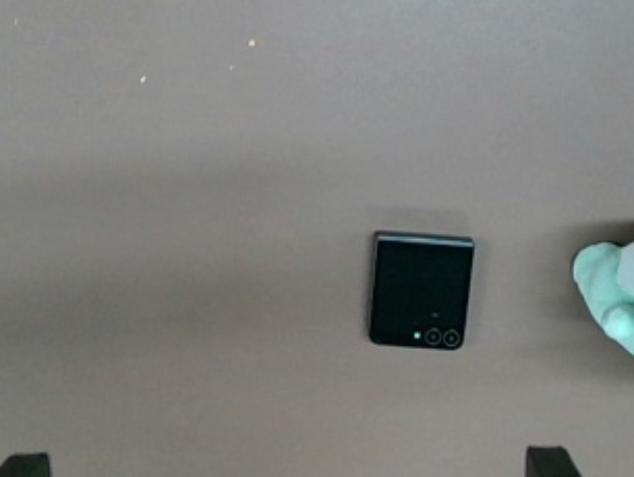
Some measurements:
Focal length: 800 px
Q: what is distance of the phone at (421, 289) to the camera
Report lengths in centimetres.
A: 58.7 cm
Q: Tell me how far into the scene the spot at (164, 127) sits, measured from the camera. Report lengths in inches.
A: 22.8 in
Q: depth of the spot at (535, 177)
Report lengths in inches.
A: 22.6 in
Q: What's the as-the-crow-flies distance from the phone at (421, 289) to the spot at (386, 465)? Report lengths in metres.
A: 0.147 m
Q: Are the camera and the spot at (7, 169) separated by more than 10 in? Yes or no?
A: Yes
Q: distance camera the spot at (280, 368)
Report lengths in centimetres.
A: 61.8 cm
